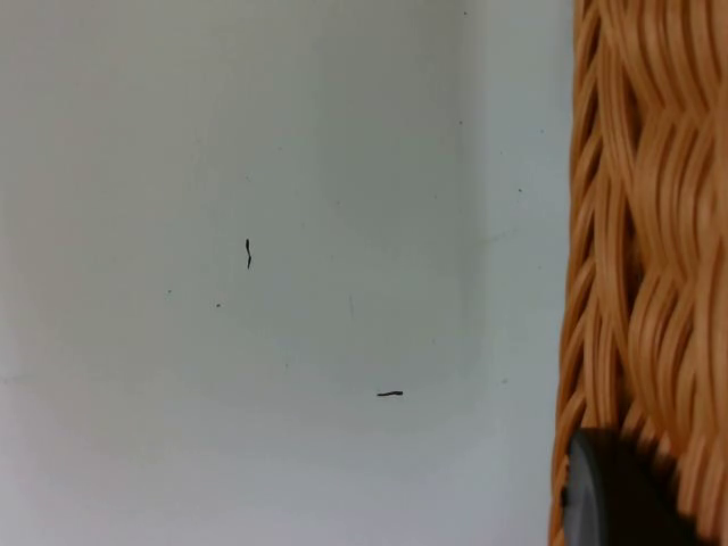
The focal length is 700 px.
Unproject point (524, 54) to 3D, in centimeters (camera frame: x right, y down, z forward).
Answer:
(8.2, -12.1, 36.7)

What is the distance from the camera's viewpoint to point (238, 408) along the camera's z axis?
0.32 m

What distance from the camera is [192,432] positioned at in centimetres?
31.7

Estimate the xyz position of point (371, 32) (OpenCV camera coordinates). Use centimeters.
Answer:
(0.1, -12.1, 33.4)

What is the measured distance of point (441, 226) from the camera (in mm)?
356

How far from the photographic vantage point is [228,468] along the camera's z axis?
32.5cm

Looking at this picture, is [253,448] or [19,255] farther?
[253,448]

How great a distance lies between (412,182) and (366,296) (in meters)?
0.06

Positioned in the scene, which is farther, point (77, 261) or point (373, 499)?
point (373, 499)

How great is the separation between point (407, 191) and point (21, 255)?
0.18 m

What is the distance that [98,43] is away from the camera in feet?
0.95

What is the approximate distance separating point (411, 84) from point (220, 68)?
9.3 cm

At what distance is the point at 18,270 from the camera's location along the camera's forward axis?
0.28 m

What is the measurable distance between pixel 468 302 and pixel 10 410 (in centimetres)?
21.8

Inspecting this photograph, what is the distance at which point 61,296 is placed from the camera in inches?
11.50

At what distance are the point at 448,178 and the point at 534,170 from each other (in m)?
0.05

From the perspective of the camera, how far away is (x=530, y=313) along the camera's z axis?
0.38 metres

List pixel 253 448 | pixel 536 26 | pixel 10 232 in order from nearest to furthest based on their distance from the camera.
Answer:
pixel 10 232 → pixel 253 448 → pixel 536 26

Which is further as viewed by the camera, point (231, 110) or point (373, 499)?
point (373, 499)

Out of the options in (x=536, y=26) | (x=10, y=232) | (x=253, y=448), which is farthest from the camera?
(x=536, y=26)

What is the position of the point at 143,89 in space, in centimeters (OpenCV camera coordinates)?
(-9.5, -8.3, 29.7)

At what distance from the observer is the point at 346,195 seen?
1.101ft

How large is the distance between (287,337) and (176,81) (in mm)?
124
